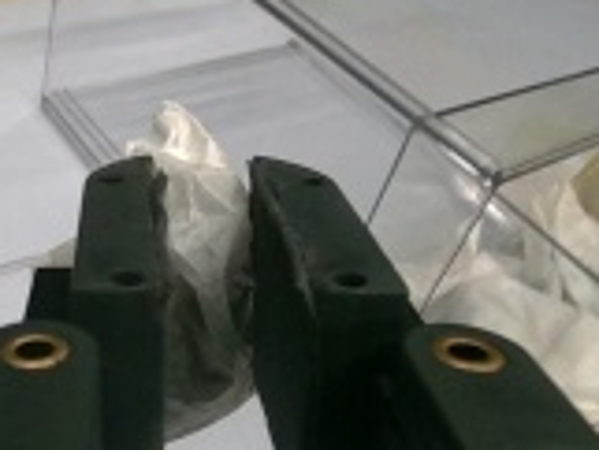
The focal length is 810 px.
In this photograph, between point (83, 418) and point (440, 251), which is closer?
point (83, 418)

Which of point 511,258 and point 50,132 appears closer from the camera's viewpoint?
point 511,258

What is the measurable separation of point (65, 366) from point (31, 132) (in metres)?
0.27

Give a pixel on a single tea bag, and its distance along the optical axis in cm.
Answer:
(191, 228), 10.0 cm

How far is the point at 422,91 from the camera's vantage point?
0.38 metres

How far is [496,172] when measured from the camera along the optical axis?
17.8 cm

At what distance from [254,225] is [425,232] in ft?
0.33

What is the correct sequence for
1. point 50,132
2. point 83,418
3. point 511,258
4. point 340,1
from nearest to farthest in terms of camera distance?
point 83,418
point 511,258
point 50,132
point 340,1

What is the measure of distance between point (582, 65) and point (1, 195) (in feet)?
0.71

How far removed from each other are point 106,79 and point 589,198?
0.16m

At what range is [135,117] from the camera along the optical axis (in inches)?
10.74

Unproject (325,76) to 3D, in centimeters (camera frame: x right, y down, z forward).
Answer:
(0.6, -3.7, 20.3)

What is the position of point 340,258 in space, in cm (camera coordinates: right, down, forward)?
(0.4, 0.3, 8.4)

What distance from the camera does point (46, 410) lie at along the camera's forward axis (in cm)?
6.0

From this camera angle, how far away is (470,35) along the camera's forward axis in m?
0.35

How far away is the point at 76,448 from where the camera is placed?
5.7 centimetres

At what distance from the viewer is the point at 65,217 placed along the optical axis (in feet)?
0.94

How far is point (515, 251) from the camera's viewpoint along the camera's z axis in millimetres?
242
